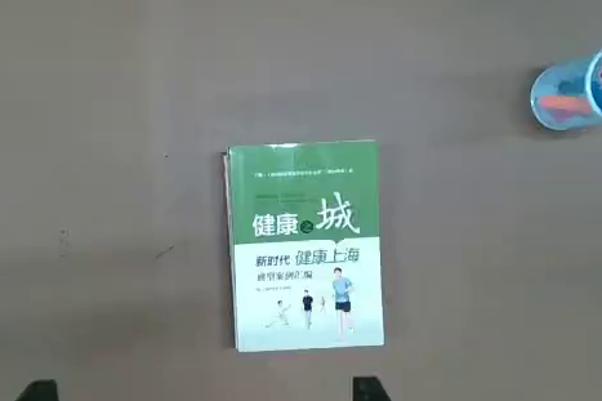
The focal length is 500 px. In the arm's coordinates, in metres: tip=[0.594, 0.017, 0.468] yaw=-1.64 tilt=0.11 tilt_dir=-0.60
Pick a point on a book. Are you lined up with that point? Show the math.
Book: pixel (303, 200)
Where the gripper would land: (210, 243)
Gap right in the image ≈ 0.107 m
Gap up in the image ≈ 0.052 m
Image right, in the arm's axes = (cos(yaw), sin(yaw)) = (cos(-1.64), sin(-1.64)) = (-0.069, -0.998)
Image up, in the arm's axes = (-sin(yaw), cos(yaw)) = (0.998, -0.069)
Move = gap right × image right + gap up × image up = 0.107 × (-0.069, -0.998) + 0.052 × (0.998, -0.069) = (0.045, -0.110) m
Goal = tip + move = (0.594, 0.017) + (0.045, -0.110) = (0.639, -0.093) m
Distance to move = √(0.045² + (-0.110)²) = 0.119 m
Lined up (within 0.02 m)? 0.119 ≥ 0.02, so no
